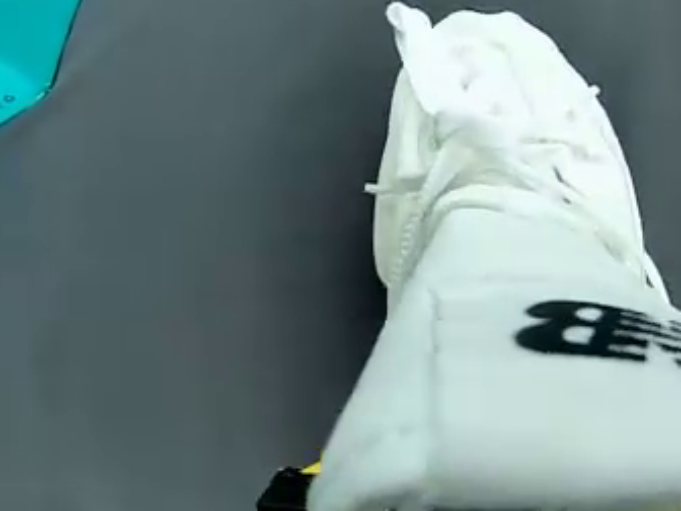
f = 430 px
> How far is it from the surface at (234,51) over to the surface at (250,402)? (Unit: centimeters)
About 19 cm.
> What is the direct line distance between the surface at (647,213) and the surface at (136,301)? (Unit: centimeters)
About 26 cm.
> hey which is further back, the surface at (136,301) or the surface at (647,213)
The surface at (136,301).
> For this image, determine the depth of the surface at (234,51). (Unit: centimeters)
About 22 cm.
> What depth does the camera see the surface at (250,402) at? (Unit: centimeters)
About 19 cm.
